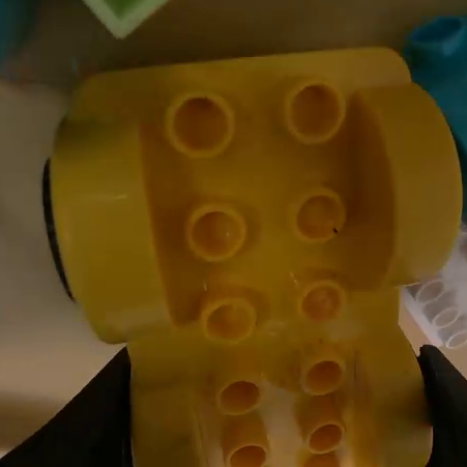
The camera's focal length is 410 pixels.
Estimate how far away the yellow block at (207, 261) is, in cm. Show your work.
Physical span ≈ 5.5 cm
Endpoints: (63, 265), (446, 257)
Span in the image = sqrt((446 - 63)^2 + (265 - 257)^2) = 383 px
Distance from the camera = focal length * physical span / span in the image = 410 * 5.5 / 383 = 5.9 cm
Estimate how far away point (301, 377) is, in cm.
7.4
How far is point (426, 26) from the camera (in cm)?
7.4
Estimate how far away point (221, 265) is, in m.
0.065
